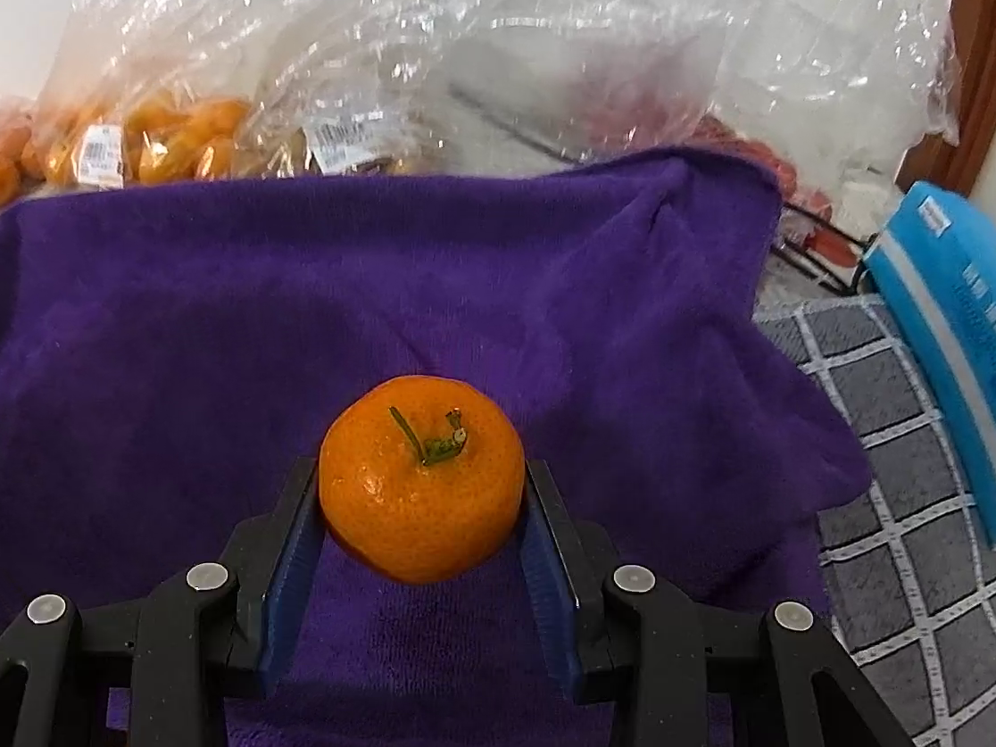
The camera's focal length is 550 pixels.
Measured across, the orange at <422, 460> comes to 3.9 cm.
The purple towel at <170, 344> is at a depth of 20.3 cm.
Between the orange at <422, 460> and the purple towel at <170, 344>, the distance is 14.8 cm.
